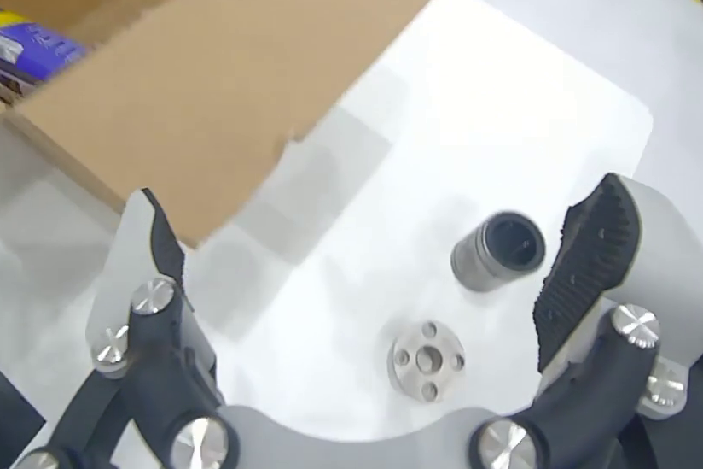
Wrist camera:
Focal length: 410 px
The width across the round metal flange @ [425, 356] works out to 5.4 cm.
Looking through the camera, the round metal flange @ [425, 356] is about 31.5 cm away.
